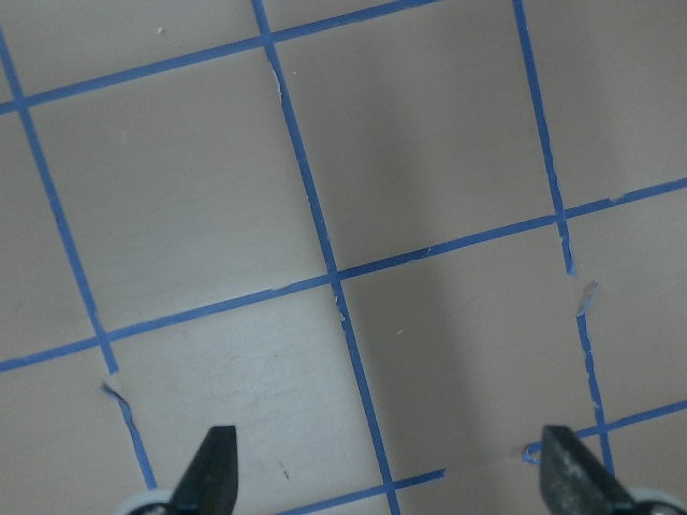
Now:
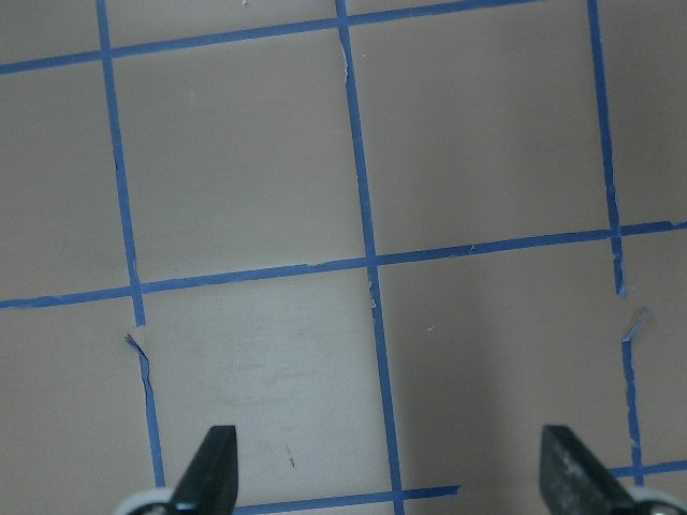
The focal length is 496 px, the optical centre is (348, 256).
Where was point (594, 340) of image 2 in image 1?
[551, 319]
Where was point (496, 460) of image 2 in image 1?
[475, 441]
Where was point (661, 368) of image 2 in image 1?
[614, 335]
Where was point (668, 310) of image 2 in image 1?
[615, 282]
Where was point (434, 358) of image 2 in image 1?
[406, 359]
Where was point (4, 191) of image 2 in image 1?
out of view
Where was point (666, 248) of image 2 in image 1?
[607, 224]
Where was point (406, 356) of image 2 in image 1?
[380, 361]
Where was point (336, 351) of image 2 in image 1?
[313, 366]
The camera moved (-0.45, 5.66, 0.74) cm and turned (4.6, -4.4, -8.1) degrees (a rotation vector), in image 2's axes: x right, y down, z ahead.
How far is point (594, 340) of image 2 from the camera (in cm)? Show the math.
Match in image 1: (551, 319)
Lens distortion: small
With the camera's turn undone = (551, 319) rotated by (-4.6, 4.4, 8.1) degrees = (586, 395)
Parallax in y = 395 − 340 = 55 px
Pixels from centre = 395 − 256 = 139 px
Depth = (focal length × move down − pixels from centre × move ahead) ÷ parallax = (496 × 5.66 − 139 × 0.74) ÷ 55 = (2807.36 − 102.86) ÷ 55 = 2704.5 ÷ 55 = 49.2 cm
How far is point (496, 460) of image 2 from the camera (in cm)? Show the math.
Match in image 1: (475, 441)
Lens distortion: small
With the camera's turn undone = (475, 441) rotated by (-4.6, 4.4, 8.1) degrees = (490, 512)
Parallax in y = 512 − 460 = 52 px
Pixels from centre = 512 − 256 = 256 px
Depth = (focal length × move down − pixels from centre × move ahead) ÷ parallax = (496 × 5.66 − 256 × 0.74) ÷ 52 = (2807.36 − 189.44) ÷ 52 = 2617.92 ÷ 52 = 50.3 cm
